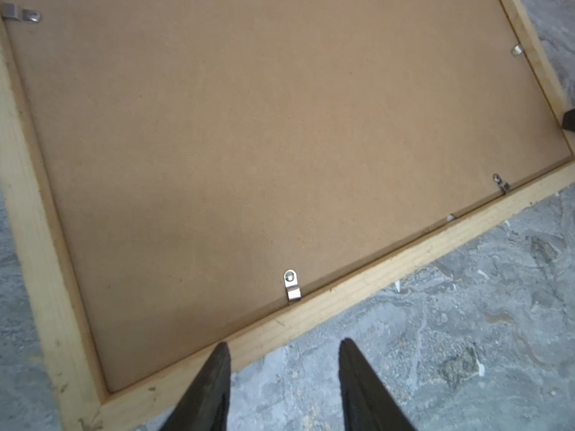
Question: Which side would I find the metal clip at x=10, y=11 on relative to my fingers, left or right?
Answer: Left.

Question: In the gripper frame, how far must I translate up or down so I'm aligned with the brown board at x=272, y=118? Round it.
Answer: Up: 6 cm.

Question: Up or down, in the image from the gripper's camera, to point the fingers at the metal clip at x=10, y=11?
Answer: Up.

